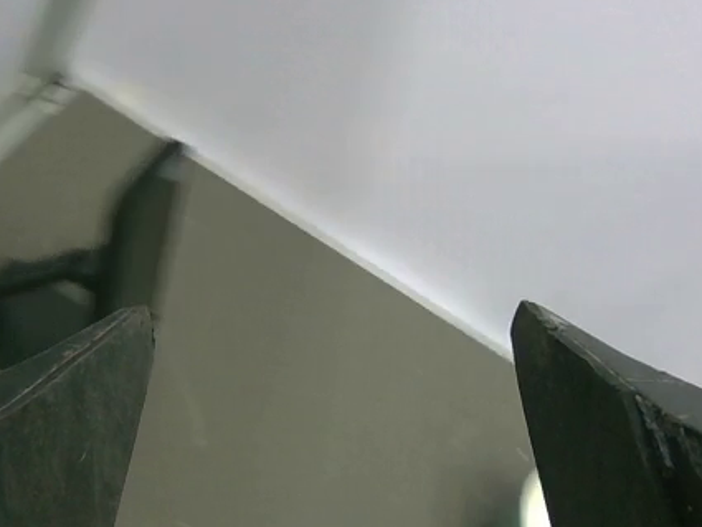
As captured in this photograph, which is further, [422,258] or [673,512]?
[422,258]

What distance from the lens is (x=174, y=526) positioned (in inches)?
16.25

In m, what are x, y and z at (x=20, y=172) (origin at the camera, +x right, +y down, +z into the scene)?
(-0.262, -0.072, 0.496)

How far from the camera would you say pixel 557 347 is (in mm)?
121

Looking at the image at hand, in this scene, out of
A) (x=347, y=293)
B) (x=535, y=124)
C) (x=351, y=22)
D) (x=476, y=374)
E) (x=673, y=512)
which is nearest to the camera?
(x=673, y=512)

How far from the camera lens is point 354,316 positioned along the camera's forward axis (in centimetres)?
63.2

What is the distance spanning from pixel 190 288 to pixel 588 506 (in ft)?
1.503

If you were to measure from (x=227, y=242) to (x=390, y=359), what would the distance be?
0.630 feet

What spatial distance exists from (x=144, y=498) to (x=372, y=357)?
26.0 cm

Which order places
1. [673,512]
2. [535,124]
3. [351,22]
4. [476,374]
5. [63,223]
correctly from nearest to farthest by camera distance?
1. [673,512]
2. [63,223]
3. [351,22]
4. [535,124]
5. [476,374]

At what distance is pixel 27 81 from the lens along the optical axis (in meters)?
0.594

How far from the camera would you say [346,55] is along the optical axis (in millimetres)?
589

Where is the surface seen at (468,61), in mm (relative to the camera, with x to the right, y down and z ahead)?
(105, -182, 577)

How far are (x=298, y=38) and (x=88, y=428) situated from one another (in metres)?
0.529

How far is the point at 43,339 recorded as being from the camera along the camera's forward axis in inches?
16.34

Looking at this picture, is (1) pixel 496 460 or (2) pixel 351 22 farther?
(1) pixel 496 460

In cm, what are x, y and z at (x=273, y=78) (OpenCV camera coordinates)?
(-7.5, -17.8, 61.3)

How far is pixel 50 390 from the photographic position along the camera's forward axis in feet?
0.315

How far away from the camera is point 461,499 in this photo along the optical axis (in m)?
0.575

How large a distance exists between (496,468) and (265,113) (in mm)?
411

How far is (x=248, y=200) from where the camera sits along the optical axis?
0.639 metres

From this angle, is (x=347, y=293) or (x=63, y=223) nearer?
(x=63, y=223)

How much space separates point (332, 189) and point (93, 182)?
0.248m
